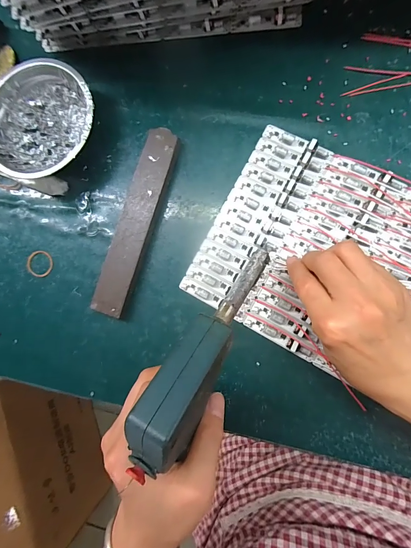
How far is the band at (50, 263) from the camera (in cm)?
33.2
